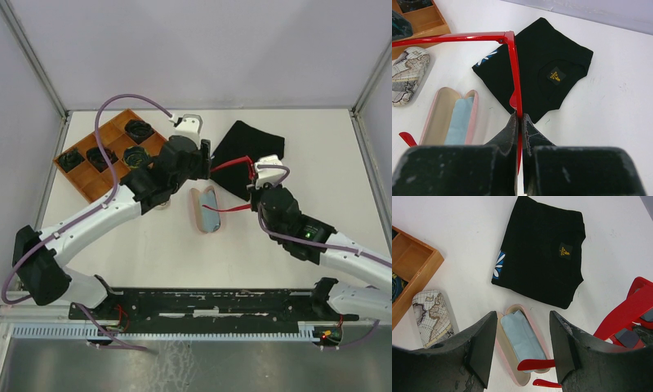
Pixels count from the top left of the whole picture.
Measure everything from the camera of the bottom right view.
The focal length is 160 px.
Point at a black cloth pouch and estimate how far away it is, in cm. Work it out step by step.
Position in the image: (542, 253)
Edges: (503, 238), (581, 263)
Apparent size = sqrt((581 - 503)^2 + (263 - 238)^2) = 82 px
Physical size ≈ 21.8 cm
Distance = focal length * physical size / apparent size = 160 * 21.8 / 82 = 42.5 cm
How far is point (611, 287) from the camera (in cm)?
44.6
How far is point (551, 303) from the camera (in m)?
0.39
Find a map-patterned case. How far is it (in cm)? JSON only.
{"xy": [433, 316], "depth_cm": 32.1}
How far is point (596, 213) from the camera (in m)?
0.50
